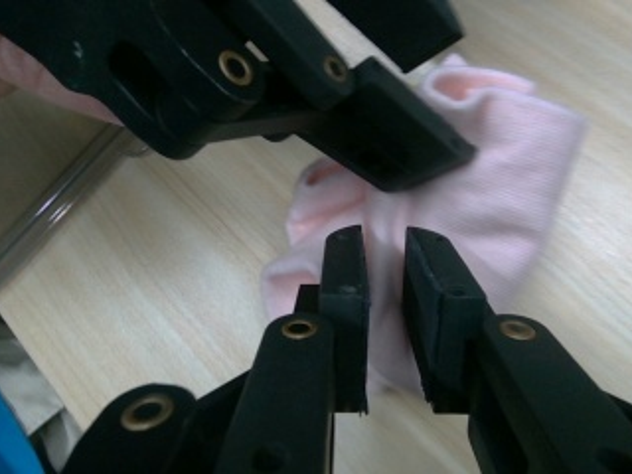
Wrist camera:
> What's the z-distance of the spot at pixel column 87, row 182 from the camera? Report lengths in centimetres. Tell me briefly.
Close to 16.4 centimetres.
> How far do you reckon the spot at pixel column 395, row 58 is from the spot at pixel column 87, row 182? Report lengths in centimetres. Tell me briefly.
roughly 11.9 centimetres
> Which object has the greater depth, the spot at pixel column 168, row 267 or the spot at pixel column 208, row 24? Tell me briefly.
The spot at pixel column 168, row 267.
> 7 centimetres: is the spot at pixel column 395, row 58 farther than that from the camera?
Yes
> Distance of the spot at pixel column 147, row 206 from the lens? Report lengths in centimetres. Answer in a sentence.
That's 15.7 centimetres.
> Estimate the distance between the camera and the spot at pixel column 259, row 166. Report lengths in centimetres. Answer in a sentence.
The camera is 15.1 centimetres from the spot at pixel column 259, row 166.
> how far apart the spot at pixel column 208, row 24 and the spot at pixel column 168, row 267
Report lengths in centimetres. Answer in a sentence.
They're about 9.2 centimetres apart.
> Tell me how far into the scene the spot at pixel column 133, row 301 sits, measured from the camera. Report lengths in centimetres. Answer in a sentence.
It's 14.9 centimetres away.
